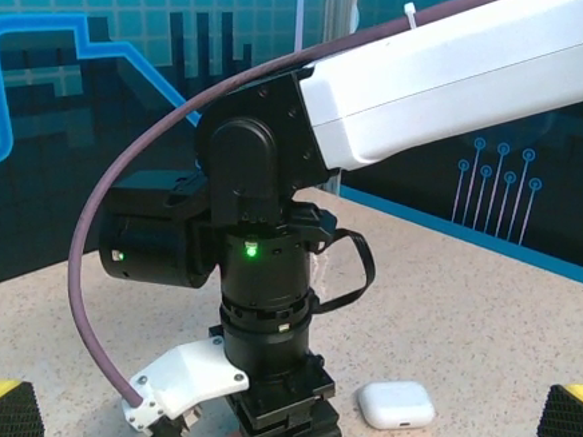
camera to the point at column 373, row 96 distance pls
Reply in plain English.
The point at column 373, row 96 has a depth from the camera of 24.5 centimeters.
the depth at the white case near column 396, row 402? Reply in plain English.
The depth of the white case near column 396, row 402 is 42.8 centimeters.
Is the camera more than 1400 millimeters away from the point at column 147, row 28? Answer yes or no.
no
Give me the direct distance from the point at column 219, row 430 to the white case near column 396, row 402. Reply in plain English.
The estimated distance from the white case near column 396, row 402 to the point at column 219, row 430 is 14.6 centimeters.
